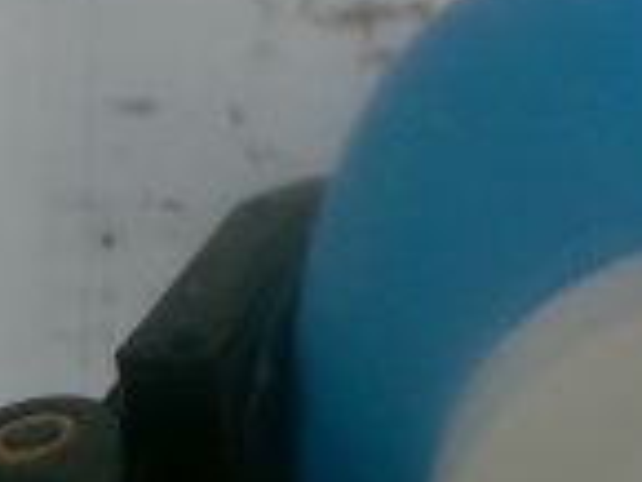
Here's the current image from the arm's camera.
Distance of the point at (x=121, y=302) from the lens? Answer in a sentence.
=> The point at (x=121, y=302) sits 24.0 centimetres from the camera.
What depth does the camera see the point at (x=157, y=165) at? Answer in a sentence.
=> The point at (x=157, y=165) is at a depth of 23.3 centimetres.
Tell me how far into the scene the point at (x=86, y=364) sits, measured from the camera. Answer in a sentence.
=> The camera sees the point at (x=86, y=364) at a depth of 24.3 centimetres.
